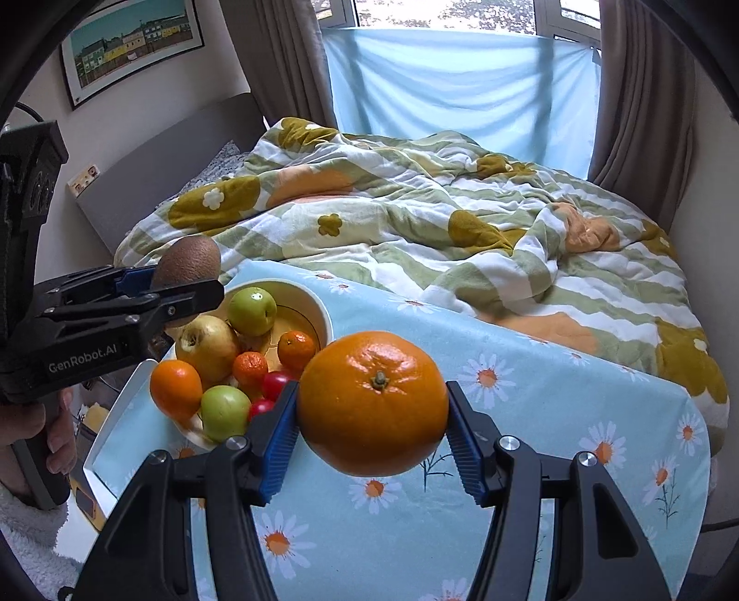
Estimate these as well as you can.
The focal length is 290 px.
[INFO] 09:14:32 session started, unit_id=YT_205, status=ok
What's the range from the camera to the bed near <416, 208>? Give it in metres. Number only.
0.670
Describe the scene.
Two black grippers are working over a table with a light blue daisy-patterned cloth, one holding an orange fruit and the other a brown fruit. A bowl of mixed fruit sits on the table. Behind it is an unmade bed under a window with dark curtains.
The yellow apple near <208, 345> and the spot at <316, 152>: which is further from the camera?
spot at <316, 152>
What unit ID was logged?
YT_205
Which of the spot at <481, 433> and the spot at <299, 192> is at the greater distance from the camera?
spot at <299, 192>
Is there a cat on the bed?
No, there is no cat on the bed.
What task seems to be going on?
Picking up fruit with grippers
